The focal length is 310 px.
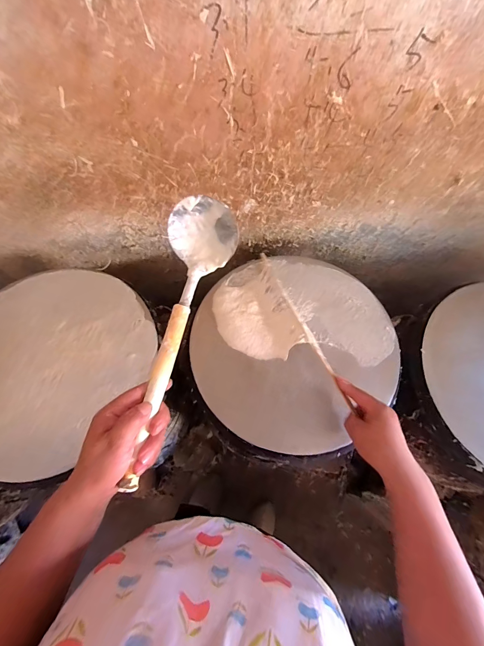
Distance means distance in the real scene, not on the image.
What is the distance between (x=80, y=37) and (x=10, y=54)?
9.0 cm

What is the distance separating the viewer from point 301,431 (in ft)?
1.64

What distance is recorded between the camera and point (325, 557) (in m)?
1.18

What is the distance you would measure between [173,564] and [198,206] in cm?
41.8

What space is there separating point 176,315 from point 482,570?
2.919 ft

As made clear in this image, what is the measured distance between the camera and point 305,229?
653 millimetres

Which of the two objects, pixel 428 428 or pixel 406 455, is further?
pixel 428 428

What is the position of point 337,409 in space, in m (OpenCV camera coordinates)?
(0.159, 0.143, 0.507)

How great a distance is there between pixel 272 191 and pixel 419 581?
57.9 centimetres

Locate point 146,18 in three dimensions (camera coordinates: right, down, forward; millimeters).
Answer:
(-102, -327, 324)

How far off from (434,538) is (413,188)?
1.755 ft

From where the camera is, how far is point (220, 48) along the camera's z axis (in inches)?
13.76

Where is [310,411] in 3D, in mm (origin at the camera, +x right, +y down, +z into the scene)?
(115, 145, 508)

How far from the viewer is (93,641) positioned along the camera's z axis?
0.810 feet

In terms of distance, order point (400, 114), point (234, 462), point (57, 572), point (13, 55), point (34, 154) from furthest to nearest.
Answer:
point (234, 462), point (34, 154), point (400, 114), point (13, 55), point (57, 572)

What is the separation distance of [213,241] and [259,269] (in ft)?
0.68

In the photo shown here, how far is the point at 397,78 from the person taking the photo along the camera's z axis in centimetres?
37.8

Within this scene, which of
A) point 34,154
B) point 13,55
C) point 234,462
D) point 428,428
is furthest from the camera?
point 234,462

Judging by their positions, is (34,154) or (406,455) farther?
(34,154)

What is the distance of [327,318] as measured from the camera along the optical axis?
0.58m

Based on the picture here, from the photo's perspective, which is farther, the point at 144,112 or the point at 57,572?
the point at 144,112

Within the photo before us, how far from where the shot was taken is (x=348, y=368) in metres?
0.54

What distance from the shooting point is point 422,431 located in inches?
22.99
